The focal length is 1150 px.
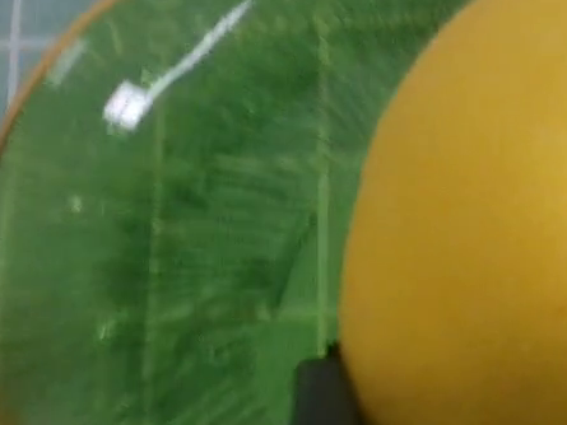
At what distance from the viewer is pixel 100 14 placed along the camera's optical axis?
0.31 meters

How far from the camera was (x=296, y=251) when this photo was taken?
31.5cm

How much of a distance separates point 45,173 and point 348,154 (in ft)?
0.27

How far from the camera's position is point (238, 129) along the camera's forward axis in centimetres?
32.2

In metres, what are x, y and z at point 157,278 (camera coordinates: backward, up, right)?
(-0.321, -0.018, -0.035)

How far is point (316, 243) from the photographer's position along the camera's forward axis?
0.32 metres

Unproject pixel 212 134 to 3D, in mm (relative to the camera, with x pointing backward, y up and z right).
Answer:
(-323, 22, -20)

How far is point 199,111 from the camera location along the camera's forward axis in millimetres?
322

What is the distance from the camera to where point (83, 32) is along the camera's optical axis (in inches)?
12.01

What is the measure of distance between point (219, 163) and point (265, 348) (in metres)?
0.05

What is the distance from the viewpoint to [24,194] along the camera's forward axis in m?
0.31

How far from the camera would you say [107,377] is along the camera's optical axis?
0.32 meters

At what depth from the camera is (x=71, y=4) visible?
348 mm

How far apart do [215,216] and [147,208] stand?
2.0cm

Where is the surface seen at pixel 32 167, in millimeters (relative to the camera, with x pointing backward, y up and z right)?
(-309, 12, -68)
